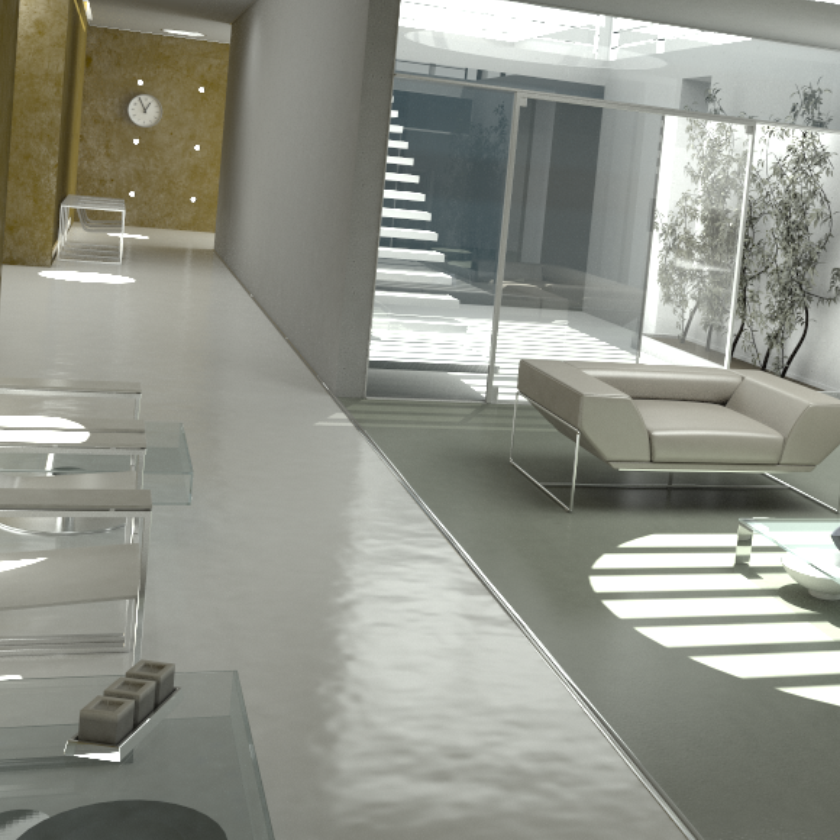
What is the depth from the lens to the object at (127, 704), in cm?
274.7
